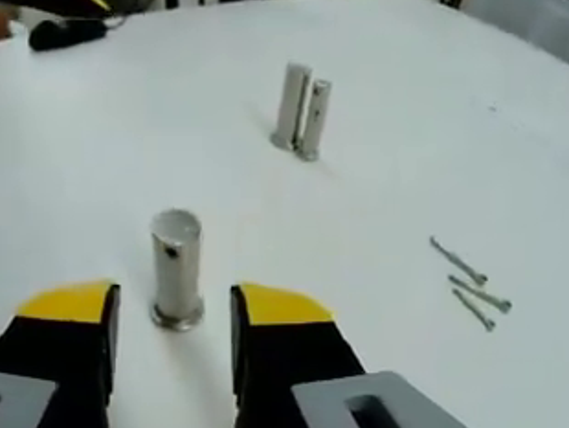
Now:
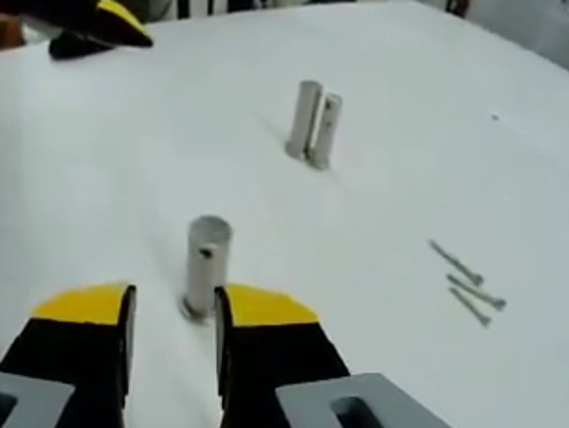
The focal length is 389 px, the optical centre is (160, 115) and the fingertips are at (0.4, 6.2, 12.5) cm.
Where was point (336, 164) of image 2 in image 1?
[326, 155]
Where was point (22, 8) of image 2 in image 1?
out of view
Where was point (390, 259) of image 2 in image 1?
[385, 257]
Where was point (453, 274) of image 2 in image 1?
[455, 274]
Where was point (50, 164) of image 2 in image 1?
[23, 157]
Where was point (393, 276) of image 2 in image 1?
[390, 276]
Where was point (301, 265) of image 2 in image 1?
[291, 261]
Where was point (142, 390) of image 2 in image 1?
[126, 388]
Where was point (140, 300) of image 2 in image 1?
[123, 298]
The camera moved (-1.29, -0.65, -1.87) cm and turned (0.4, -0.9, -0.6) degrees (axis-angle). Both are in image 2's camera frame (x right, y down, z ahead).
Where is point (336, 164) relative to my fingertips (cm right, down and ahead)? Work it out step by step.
Match in image 1: (326, 155)
Lens distortion: too large to triangulate
Depth by eye ≈ 30.4 cm
Right of the camera ≈ 14.9 cm
Down from the camera ≈ 4.1 cm
Offset = (right, down, depth) − fingertips = (14.9, 4.1, 30.4) − (0.4, 6.2, 12.5) = (14.5, -2.1, 17.9) cm
Between the fingers? no
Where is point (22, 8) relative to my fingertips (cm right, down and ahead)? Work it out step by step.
Match in image 1: out of view, so can't triangulate
Depth by eye ≈ 24.8 cm
Right of the camera ≈ -9.5 cm
Down from the camera ≈ -7.3 cm
Offset = (right, down, depth) − fingertips = (-9.5, -7.3, 24.8) − (0.4, 6.2, 12.5) = (-9.9, -13.5, 12.3) cm
Between the fingers? no
